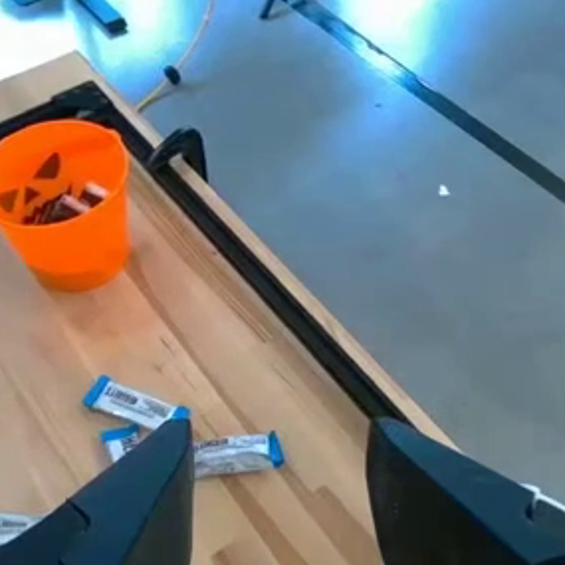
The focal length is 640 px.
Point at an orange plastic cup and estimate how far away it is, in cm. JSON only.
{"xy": [60, 155], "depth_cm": 67.4}
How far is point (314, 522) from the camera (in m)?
0.53
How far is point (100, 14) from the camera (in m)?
2.50
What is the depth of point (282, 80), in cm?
226.9
